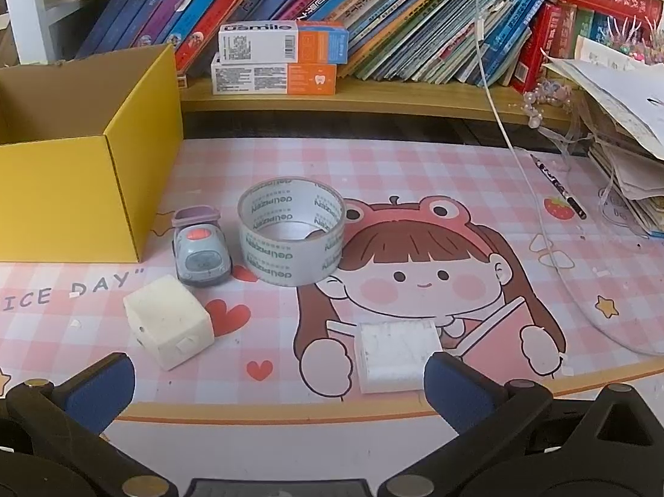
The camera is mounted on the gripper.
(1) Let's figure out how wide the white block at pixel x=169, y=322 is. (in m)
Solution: ~0.047 metres.
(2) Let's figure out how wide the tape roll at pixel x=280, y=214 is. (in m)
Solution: ~0.074 metres.
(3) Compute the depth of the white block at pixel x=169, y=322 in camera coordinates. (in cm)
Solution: ~27.6 centimetres.
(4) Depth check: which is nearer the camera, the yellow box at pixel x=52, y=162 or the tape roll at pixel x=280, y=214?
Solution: The yellow box.
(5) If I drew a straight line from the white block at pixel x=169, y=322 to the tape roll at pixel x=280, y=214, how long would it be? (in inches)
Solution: ~6.0 inches.
